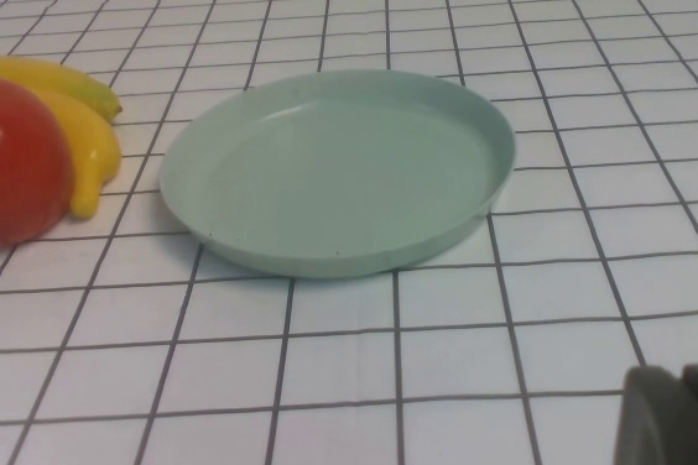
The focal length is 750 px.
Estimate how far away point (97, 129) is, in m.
0.41
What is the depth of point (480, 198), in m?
0.39
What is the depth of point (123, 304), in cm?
34.2
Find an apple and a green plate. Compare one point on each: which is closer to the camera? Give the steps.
Apple: pixel (27, 158), depth ≈ 35.0 cm
Green plate: pixel (336, 172), depth ≈ 41.3 cm
Compare the depths: 35.0 < 41.3
Closer: apple
